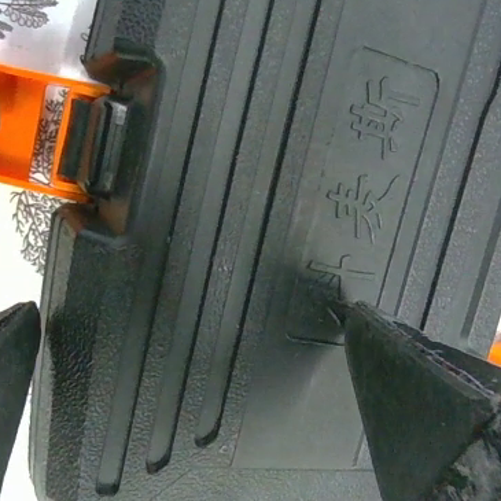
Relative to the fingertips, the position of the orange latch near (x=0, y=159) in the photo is higher.
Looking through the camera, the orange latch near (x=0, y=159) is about 173 millimeters away.
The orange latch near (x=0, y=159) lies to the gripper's left.
